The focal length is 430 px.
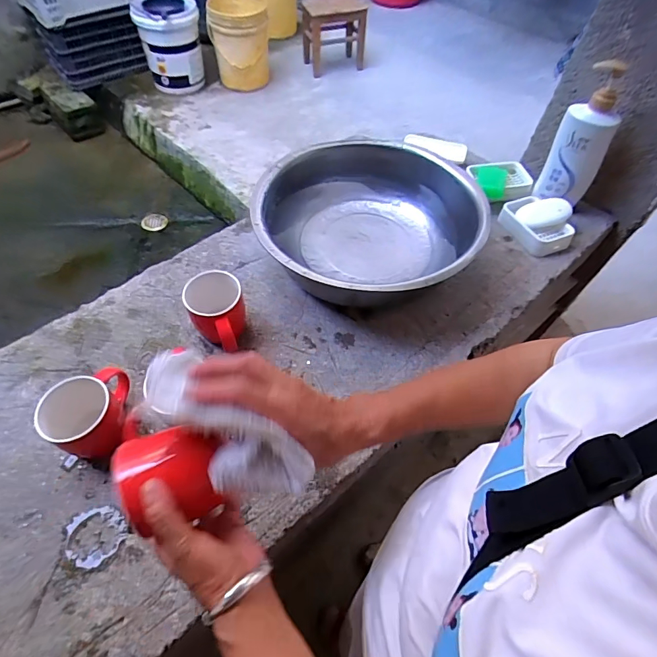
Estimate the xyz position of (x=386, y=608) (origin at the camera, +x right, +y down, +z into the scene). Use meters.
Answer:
(0.048, 0.231, 0.356)

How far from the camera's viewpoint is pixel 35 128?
2.265 meters

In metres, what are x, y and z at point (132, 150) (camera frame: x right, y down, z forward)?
(-1.093, -0.994, 2.400)

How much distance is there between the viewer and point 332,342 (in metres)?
0.646

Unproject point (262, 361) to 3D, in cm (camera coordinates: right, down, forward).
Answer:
(-5.7, 2.9, 37.4)

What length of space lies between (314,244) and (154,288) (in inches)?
10.70

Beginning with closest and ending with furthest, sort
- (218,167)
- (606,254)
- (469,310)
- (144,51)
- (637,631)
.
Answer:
1. (637,631)
2. (469,310)
3. (606,254)
4. (218,167)
5. (144,51)

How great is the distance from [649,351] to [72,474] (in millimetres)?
596

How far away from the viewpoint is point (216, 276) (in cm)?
60.5

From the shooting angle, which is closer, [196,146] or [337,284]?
[337,284]

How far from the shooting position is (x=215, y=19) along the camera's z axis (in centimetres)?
210.3

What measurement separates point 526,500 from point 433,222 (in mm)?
581

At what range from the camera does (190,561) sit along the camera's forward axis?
31.8 centimetres

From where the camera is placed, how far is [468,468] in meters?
0.340

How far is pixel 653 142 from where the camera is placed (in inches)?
28.66

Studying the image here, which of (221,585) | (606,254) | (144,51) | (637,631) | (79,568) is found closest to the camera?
(637,631)

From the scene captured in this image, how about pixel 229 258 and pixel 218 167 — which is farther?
pixel 218 167

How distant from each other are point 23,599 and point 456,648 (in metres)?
0.482

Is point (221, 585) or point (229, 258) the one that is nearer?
point (221, 585)

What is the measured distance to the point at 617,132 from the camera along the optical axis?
743 mm

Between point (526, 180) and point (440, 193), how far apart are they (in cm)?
26.4

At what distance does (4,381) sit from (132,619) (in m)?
0.372

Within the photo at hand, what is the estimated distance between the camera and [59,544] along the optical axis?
0.487m
